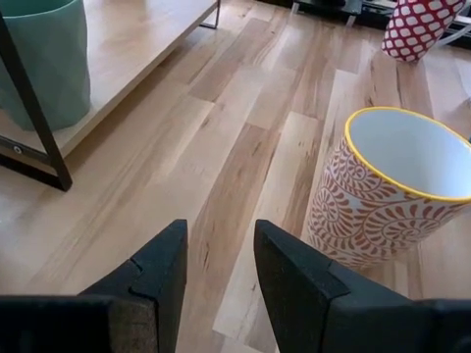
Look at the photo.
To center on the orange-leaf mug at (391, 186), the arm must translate right.
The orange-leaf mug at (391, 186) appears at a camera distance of 17.7 centimetres.
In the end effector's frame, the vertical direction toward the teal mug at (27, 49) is up.
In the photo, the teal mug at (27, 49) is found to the left of the gripper.
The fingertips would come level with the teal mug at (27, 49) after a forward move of 13.1 centimetres.
